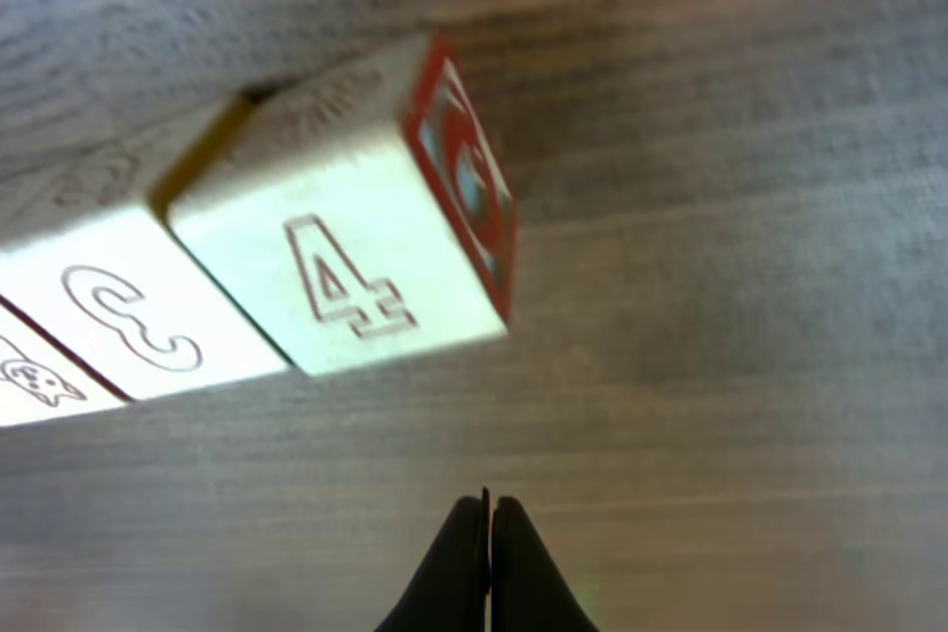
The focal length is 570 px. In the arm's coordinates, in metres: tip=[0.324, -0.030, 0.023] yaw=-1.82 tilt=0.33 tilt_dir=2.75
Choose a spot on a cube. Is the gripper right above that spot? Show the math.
Cube: at (344, 220)
Where the gripper would land: (498, 366)
Error right in the picture ≈ -0.016 m
Error up in the picture ≈ 0.057 m
Picture right, in the arm's axes = (cos(yaw), sin(yaw)) = (cos(-1.82), sin(-1.82)) = (-0.247, -0.969)
Picture up, in the arm's axes = (-sin(yaw), cos(yaw)) = (0.969, -0.247)
Move = error right · picture right + error up · picture up = -0.016 · (-0.247, -0.969) + 0.057 · (0.969, -0.247) = (0.059, 0.001) m
Target = tip + move = (0.324, -0.030) + (0.059, 0.001) = (0.383, -0.029) m
Distance to move = √(0.059² + 0.001²) = 0.059 m
Lined up (within 0.02 m)? 0.059 ≥ 0.02, so no
